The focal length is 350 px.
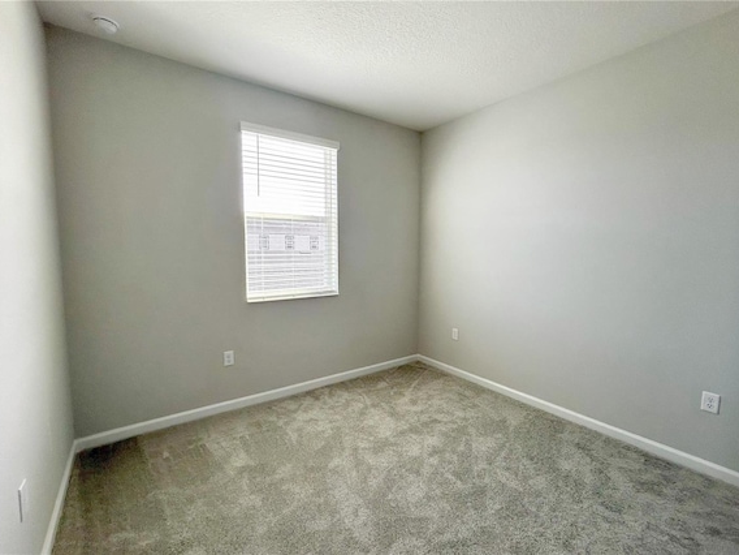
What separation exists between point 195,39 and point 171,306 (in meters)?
1.77

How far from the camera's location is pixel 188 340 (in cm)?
271

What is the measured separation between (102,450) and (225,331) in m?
1.03

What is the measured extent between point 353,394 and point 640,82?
3.15 meters

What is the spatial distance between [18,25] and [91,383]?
77.5 inches

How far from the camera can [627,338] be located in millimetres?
2341

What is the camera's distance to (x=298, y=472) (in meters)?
2.10

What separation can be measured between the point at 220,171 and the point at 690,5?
3063 millimetres

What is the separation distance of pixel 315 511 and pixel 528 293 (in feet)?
7.38

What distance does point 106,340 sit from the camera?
242cm

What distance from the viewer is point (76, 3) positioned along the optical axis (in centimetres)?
196

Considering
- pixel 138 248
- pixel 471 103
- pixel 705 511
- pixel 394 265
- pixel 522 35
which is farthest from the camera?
pixel 394 265

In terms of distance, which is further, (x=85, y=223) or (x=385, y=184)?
(x=385, y=184)

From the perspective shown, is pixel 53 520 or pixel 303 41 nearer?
pixel 53 520

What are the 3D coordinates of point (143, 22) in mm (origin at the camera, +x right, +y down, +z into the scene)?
(-1304, -1477, 2121)

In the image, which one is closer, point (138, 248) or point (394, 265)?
point (138, 248)

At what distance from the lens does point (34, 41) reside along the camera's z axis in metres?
1.88

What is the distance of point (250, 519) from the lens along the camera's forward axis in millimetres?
1749

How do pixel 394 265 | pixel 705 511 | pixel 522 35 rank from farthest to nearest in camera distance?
pixel 394 265 > pixel 522 35 > pixel 705 511

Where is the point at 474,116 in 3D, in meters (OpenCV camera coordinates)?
(1.00, -1.52, 3.31)

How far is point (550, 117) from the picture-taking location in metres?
2.71

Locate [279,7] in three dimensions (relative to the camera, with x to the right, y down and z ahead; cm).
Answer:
(-48, -146, 193)

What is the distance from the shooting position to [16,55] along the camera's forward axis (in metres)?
1.54
